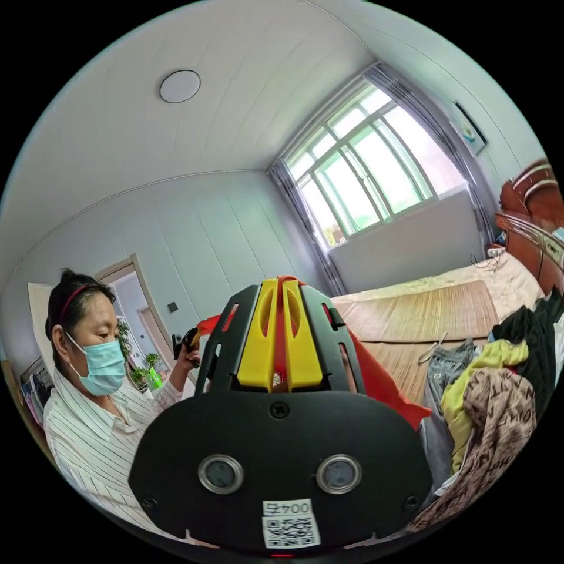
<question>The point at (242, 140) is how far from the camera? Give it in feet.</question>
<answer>Its depth is about 6.0 ft.</answer>
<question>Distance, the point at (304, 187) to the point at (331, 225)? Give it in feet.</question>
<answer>About 2.9 ft.</answer>
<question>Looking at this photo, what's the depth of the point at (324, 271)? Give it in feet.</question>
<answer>The depth is 9.5 ft.</answer>
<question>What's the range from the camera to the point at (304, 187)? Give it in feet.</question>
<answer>Estimated at 8.6 ft.</answer>
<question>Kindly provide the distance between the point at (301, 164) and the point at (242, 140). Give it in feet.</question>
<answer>Looks like 3.6 ft.</answer>
